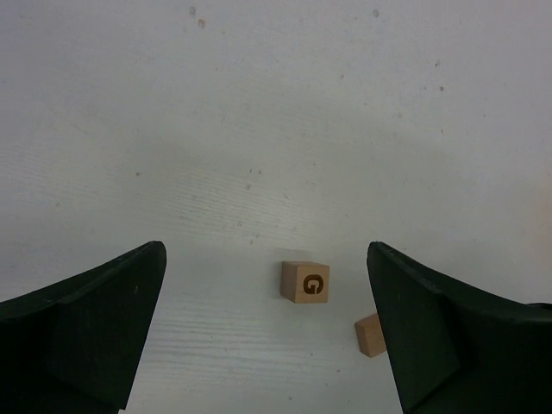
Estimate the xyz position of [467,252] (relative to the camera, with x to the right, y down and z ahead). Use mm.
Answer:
(210, 48, 377)

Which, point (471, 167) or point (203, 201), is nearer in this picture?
point (203, 201)

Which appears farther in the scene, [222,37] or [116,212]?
[222,37]

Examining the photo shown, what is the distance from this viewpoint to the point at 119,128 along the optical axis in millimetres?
242

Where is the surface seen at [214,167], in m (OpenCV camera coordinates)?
(-0.053, -0.033, 0.268)

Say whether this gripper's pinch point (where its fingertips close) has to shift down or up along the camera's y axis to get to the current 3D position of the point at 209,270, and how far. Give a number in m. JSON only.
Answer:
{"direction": "down", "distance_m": 0.023}

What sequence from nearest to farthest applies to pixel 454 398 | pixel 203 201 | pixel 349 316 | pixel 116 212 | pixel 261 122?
pixel 454 398 → pixel 116 212 → pixel 203 201 → pixel 261 122 → pixel 349 316

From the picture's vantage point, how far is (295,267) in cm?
26.8

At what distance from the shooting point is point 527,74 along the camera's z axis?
0.426 metres

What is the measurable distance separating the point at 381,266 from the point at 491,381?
68 millimetres

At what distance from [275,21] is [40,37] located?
17.8 centimetres

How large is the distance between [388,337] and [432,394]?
37mm

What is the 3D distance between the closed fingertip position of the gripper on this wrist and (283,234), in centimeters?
14.1

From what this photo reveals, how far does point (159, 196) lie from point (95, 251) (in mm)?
58

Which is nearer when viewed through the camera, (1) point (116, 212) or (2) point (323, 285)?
(1) point (116, 212)

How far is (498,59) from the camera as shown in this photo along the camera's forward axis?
40.6cm

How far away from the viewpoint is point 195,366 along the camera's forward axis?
0.842 feet

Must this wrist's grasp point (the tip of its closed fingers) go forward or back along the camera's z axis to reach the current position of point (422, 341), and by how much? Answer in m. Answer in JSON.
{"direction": "back", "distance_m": 0.056}

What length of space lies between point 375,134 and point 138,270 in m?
0.271

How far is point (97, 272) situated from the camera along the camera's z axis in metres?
0.107

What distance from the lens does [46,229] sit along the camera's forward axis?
22.2 cm

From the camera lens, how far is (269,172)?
11.27 inches

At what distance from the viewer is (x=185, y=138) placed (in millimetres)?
259

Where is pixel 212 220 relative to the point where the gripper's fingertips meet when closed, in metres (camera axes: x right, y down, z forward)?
(-0.046, -0.016, 0.118)

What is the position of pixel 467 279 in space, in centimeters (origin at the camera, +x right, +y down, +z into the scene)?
(21.0, 7.8, 37.5)

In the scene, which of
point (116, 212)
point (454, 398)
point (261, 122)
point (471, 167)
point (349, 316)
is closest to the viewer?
point (454, 398)

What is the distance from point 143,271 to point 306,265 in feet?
0.521
